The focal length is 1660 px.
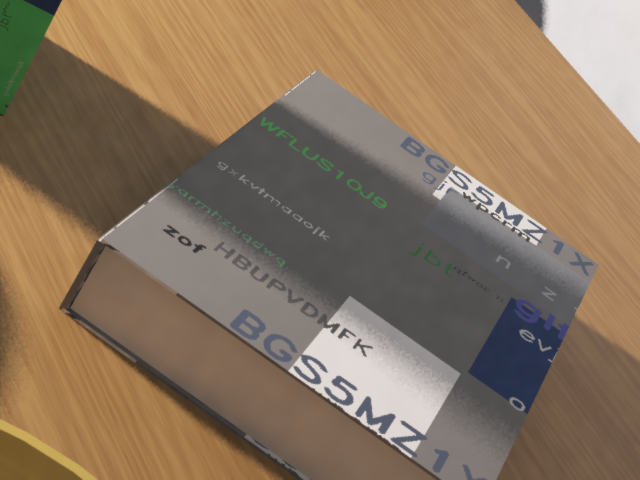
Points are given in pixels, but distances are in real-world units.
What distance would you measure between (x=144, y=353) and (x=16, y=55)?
116mm

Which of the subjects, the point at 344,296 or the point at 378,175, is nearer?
the point at 344,296

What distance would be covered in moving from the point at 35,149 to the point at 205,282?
96mm

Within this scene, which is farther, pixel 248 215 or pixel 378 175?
pixel 378 175

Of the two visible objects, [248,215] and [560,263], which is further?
[560,263]

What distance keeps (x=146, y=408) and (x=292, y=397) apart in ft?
0.132

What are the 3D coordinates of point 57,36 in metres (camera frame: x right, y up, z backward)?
(-0.095, 0.073, -0.600)

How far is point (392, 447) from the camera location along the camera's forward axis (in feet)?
1.482

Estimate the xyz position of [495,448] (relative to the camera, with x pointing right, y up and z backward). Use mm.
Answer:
(50, -60, -477)

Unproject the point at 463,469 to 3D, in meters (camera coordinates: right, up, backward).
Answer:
(0.040, -0.063, -0.460)

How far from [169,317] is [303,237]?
6.9 centimetres

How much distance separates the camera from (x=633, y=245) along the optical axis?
719mm

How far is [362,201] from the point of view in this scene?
0.557 meters

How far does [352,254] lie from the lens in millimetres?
525

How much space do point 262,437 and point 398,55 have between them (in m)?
0.324

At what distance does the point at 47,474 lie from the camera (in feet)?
1.160

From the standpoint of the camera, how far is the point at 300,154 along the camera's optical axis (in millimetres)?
561

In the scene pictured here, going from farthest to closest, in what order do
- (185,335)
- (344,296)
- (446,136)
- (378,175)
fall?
(446,136)
(378,175)
(344,296)
(185,335)

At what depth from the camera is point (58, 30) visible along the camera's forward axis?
605 mm

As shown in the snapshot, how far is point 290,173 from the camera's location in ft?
1.794

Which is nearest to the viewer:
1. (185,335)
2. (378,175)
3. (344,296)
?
(185,335)

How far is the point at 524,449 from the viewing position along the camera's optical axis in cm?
53.9

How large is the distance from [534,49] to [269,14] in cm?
19.3
